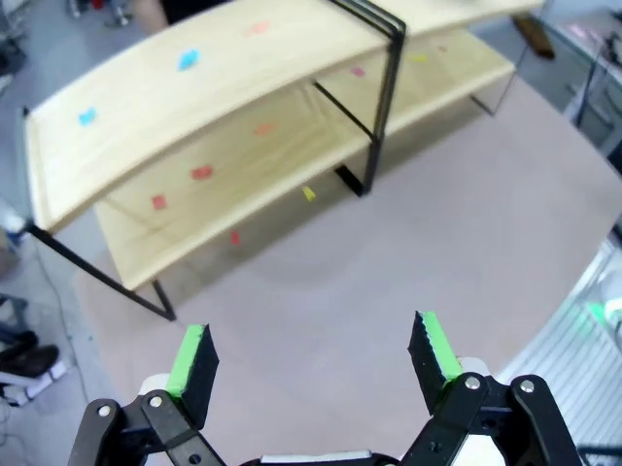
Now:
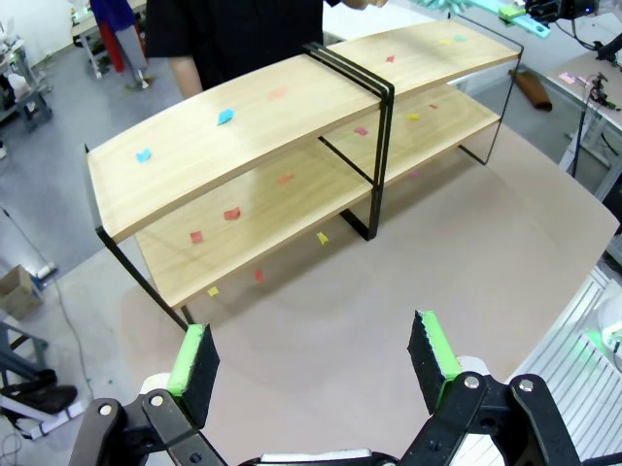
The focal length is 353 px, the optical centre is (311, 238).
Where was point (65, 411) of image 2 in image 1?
[48, 373]
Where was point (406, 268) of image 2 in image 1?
[404, 231]
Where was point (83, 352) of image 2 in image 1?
[63, 308]
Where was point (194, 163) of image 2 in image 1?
[146, 123]
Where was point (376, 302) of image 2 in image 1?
[370, 271]
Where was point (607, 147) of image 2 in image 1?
[611, 105]
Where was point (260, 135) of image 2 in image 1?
[231, 83]
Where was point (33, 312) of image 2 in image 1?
[11, 269]
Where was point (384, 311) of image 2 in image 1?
[378, 281]
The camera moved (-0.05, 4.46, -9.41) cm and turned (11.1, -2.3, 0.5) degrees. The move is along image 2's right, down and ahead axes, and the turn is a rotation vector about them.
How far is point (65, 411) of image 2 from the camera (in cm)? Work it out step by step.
Same point in image 1: (48, 373)
Lens distortion: too large to triangulate
Depth ≈ 122.2 cm
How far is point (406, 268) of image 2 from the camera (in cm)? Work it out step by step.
Same point in image 1: (404, 231)
Lens distortion: small
Corrected for the turn = (404, 231) rotated by (-11.1, 2.3, -0.5) degrees = (421, 299)
Disparity in y = 299 − 268 = 31 px
Pixels from centre = 299 − 238 = 61 px
Depth = (focal length × move down − pixels from centre × move ahead) / disparity = (353 × 4.46 − 61 × (-9.41)) / 31 = (1574.38 − (-574.01)) / 31 = 2148.39 / 31 = 69.3 cm
